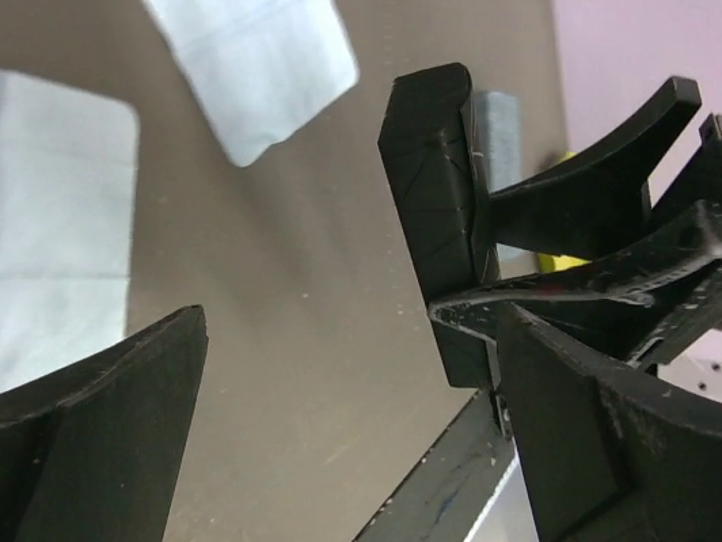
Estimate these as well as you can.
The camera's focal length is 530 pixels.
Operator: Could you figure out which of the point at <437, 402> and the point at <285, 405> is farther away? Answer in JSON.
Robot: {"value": "point at <437, 402>"}
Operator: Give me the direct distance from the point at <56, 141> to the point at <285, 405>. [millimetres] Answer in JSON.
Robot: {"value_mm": 202}
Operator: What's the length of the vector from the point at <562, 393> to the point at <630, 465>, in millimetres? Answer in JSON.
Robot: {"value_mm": 25}
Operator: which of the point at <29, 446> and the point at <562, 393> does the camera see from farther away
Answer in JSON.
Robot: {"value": "point at <562, 393>"}
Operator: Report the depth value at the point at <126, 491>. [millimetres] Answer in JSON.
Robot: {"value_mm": 99}
